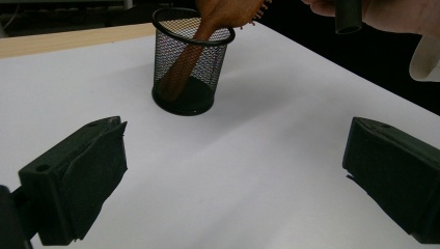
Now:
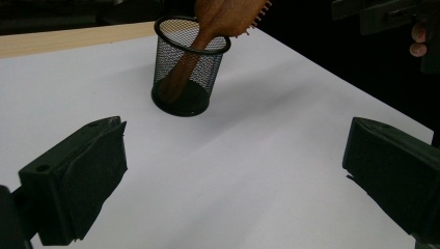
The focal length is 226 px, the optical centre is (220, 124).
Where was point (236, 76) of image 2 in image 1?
[242, 73]
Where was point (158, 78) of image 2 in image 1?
[158, 76]
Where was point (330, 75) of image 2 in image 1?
[344, 71]
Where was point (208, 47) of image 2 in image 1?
[210, 39]
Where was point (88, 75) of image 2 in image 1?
[87, 74]
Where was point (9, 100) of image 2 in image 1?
[2, 100]
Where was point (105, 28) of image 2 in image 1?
[108, 29]
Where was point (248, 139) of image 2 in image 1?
[256, 139]
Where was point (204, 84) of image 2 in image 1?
[208, 80]
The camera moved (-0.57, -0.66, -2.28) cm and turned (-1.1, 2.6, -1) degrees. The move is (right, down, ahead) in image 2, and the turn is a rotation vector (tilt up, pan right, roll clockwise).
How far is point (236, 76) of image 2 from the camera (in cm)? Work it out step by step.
Same point in image 1: (242, 73)
Lens distortion: small
Corrected for the turn = (242, 73) rotated by (1.1, -2.6, 1) degrees = (233, 69)
Parallax in y = 69 - 76 = -7 px, too small to triangulate
Estimated depth ≈ 41.1 cm
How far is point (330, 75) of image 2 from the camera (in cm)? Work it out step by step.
Same point in image 1: (344, 71)
Lens distortion: small
Corrected for the turn = (344, 71) rotated by (1.1, -2.6, 1) degrees = (332, 70)
Parallax in y = 70 - 75 = -5 px, too small to triangulate
Estimated depth ≈ 53.1 cm
